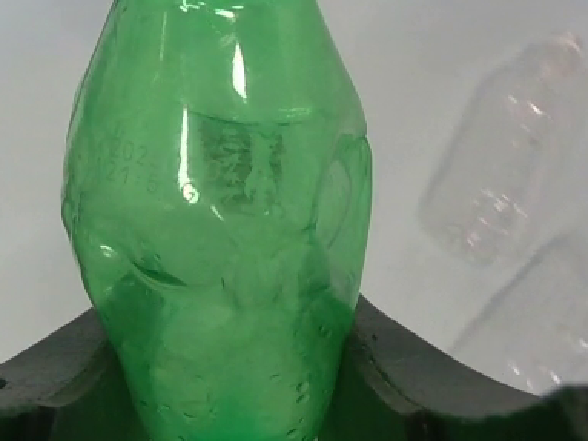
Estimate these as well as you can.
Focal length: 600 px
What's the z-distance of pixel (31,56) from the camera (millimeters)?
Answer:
around 408mm
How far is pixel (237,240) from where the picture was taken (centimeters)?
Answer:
around 8cm
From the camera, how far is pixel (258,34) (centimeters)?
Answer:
around 8cm
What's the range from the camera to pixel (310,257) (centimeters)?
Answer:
around 9cm
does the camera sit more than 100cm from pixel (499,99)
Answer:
nope
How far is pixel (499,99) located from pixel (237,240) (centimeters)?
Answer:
around 45cm
